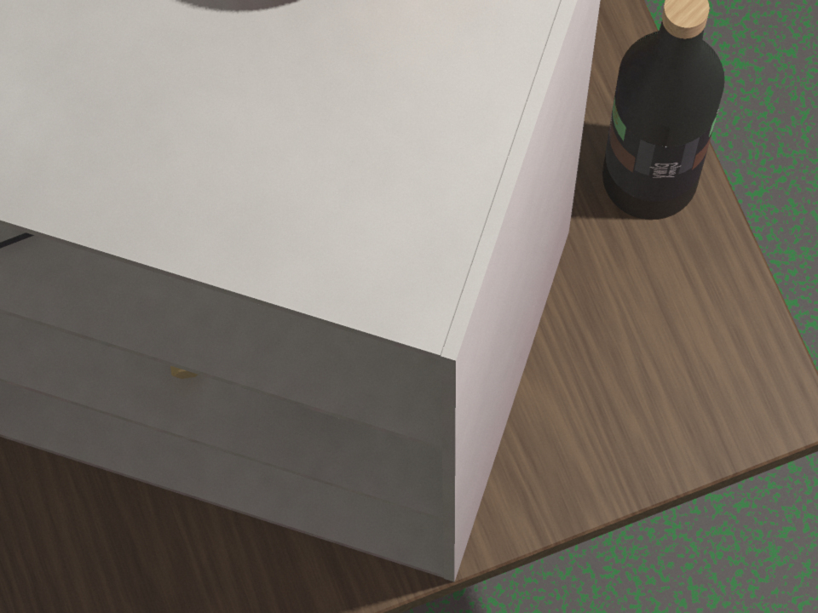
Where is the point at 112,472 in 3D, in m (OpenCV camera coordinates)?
(-0.225, 0.126, 1.785)

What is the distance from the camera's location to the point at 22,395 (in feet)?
5.900

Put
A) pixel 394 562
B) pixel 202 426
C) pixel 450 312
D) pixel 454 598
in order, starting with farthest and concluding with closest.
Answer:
1. pixel 454 598
2. pixel 394 562
3. pixel 202 426
4. pixel 450 312

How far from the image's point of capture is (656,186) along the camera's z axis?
177.7cm

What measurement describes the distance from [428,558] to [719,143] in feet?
3.102

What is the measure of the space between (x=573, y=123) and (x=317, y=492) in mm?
387

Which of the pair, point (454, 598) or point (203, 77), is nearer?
point (203, 77)

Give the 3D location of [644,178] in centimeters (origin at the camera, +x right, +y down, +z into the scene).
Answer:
(17.7, -9.6, 176.6)

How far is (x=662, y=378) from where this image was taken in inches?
70.97

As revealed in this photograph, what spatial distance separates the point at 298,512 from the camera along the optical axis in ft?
5.791

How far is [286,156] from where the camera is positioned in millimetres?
1268

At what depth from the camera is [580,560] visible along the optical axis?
241.7 cm

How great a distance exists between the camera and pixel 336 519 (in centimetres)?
176.3

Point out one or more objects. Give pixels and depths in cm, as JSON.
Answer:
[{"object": "bottle", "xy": [663, 115], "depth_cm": 166.1}]

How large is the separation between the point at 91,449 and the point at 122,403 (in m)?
0.189

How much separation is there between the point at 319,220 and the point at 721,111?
138.5 cm

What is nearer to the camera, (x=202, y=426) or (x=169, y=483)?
(x=202, y=426)

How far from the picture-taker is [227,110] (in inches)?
50.28
